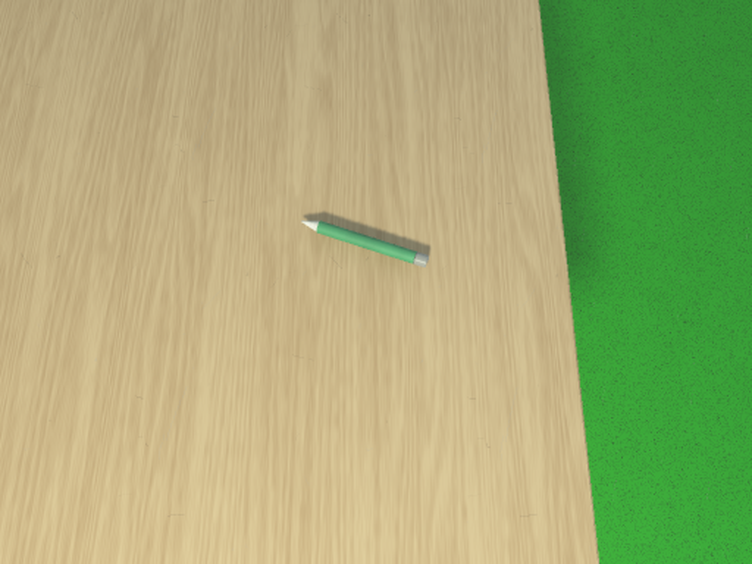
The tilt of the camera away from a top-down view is 22°.
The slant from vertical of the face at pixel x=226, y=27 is 90°.
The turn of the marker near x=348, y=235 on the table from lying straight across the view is 19°.
